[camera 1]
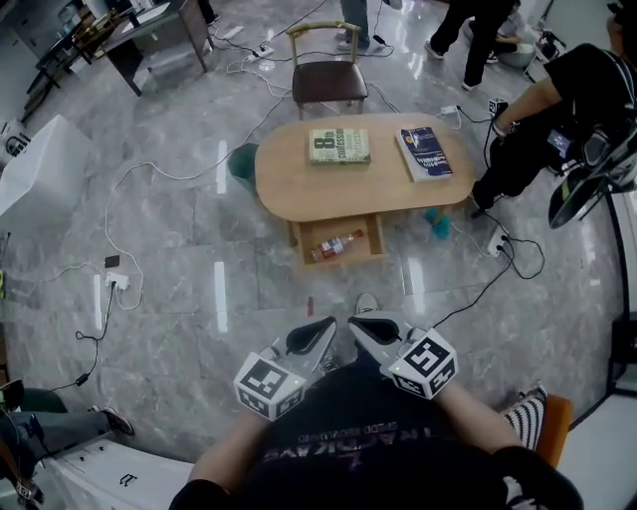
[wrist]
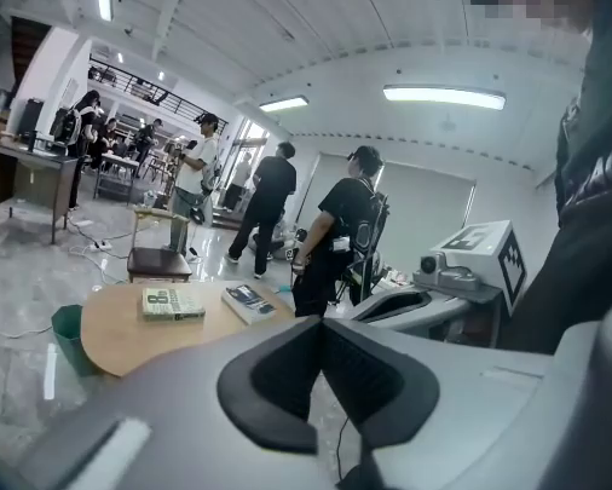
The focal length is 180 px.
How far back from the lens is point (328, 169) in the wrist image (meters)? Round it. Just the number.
4.2
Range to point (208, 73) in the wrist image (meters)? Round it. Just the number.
2.5
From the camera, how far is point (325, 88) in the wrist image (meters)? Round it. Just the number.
2.2
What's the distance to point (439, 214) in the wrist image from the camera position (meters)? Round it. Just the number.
2.7
